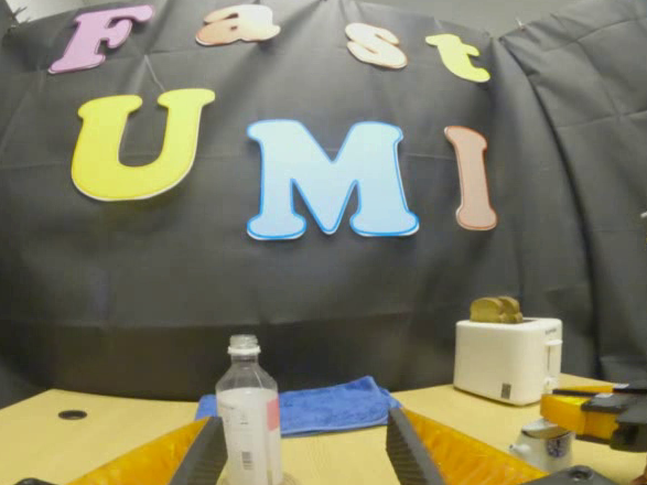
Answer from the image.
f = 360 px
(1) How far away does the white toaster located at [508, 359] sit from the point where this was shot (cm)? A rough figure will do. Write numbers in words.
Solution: fifty-four centimetres
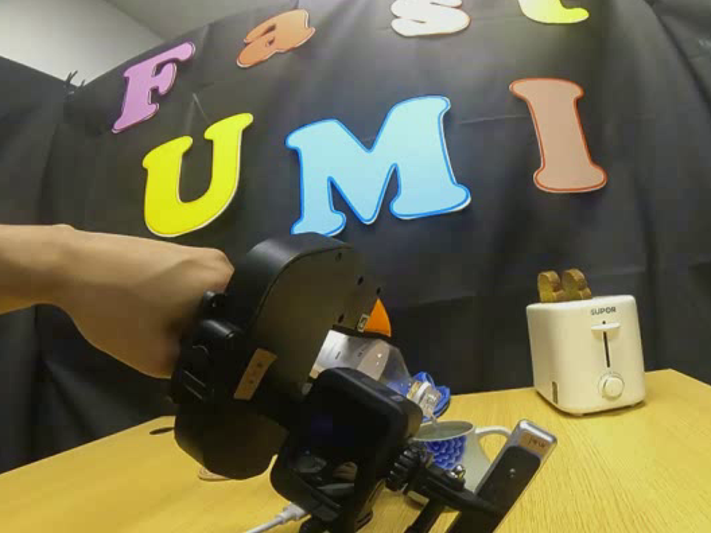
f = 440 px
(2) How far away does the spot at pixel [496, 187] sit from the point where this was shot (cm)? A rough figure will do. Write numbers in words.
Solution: seventy-eight centimetres
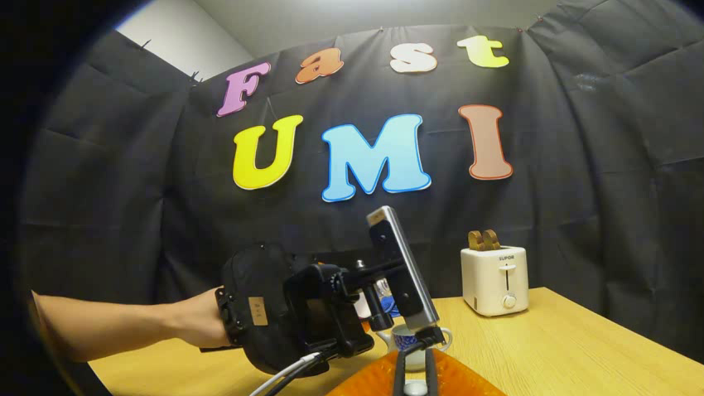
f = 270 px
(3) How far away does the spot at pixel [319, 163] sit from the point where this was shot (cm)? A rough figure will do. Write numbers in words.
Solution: ninety-one centimetres
